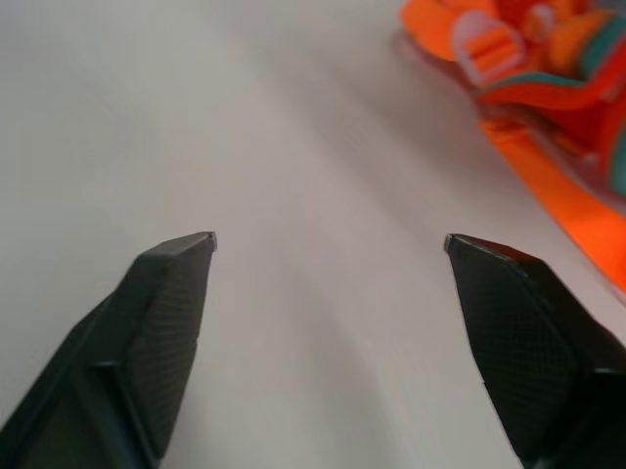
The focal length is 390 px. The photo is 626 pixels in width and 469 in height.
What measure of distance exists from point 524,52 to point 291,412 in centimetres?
23.2

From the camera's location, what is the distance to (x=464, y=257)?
0.093m

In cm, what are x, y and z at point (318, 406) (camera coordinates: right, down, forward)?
(0.4, 6.3, 14.1)

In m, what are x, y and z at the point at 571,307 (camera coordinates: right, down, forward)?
(0.043, 0.012, 0.062)

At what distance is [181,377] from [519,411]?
63 mm

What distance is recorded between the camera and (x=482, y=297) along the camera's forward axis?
0.266 ft

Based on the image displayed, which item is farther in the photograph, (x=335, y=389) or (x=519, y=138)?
(x=519, y=138)

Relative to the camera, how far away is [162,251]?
0.076 metres

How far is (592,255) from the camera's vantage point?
203 millimetres

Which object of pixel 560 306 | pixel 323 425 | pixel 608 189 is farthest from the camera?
pixel 608 189

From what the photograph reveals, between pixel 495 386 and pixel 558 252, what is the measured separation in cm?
16.9

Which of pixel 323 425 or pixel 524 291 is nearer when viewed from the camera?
pixel 524 291

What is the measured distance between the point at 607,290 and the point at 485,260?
6.49 inches

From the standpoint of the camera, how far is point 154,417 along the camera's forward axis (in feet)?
0.209

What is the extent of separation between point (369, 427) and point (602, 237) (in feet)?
0.541

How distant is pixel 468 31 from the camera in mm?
241

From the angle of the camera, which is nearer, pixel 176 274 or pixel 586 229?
pixel 176 274

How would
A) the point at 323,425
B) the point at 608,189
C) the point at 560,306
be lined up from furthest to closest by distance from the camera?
the point at 608,189 → the point at 323,425 → the point at 560,306

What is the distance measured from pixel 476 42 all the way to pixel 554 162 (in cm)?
8.9

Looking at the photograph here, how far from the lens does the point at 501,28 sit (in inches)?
9.17

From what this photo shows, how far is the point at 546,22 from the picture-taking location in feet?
0.690

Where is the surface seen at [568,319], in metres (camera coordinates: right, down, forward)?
(0.041, 0.014, 0.060)

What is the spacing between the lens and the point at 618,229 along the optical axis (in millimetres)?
201
